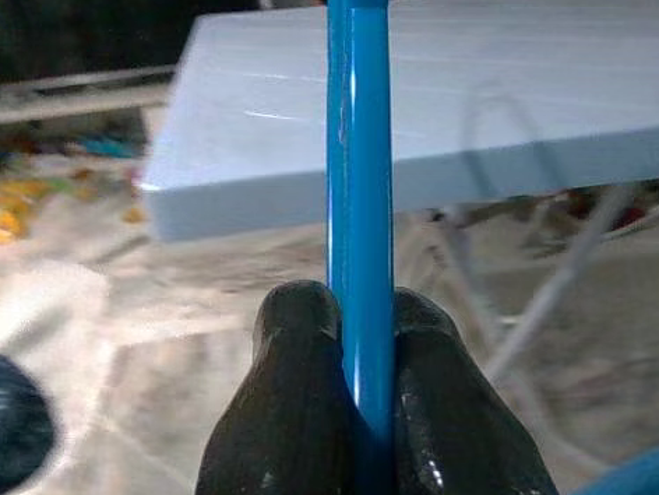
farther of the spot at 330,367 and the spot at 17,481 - The spot at 17,481.
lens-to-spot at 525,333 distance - 74 cm.
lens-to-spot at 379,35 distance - 9 cm.
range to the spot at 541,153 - 40 cm.
